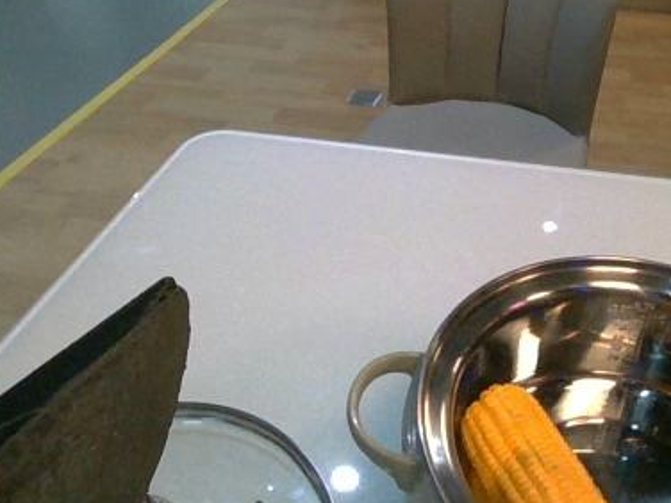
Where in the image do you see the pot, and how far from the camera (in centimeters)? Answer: (x=427, y=409), 36 cm
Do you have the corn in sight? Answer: Yes.
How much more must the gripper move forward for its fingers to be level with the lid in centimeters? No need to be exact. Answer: 21 cm.
